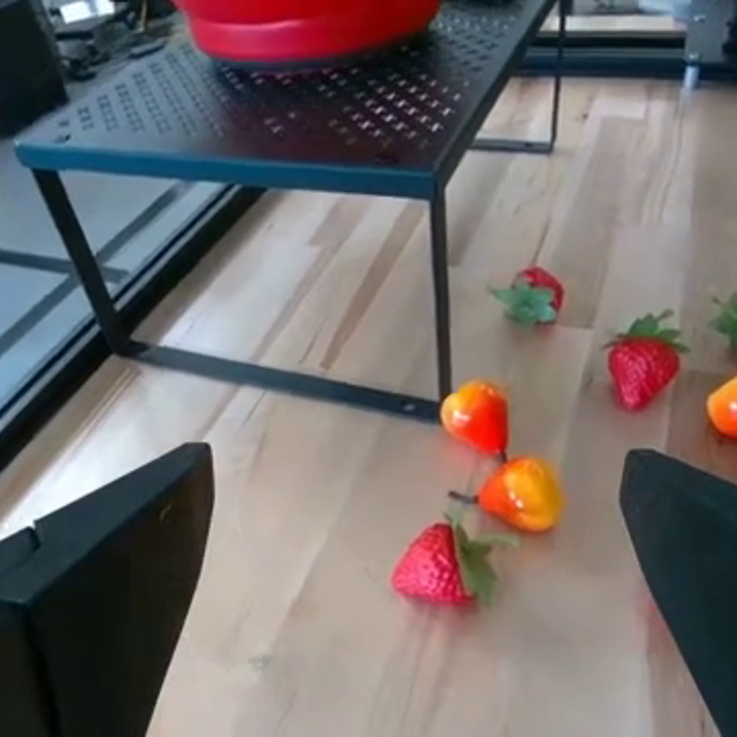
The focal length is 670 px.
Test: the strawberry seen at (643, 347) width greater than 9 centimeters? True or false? False
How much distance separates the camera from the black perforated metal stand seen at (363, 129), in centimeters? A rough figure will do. 28 centimeters from the camera.
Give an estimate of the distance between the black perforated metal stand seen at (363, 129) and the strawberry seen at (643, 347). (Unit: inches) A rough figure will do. Estimated: 7 inches.
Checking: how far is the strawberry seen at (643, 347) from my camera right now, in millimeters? Approximately 323 millimeters.
